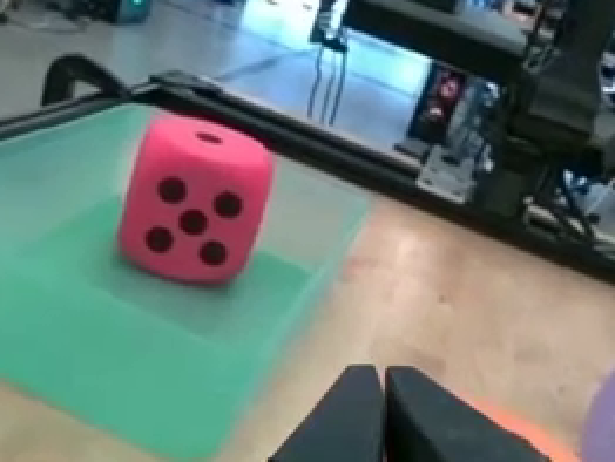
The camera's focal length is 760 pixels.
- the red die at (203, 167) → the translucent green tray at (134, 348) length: 15.5 cm
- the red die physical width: 7.8 cm
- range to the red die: 43.7 cm
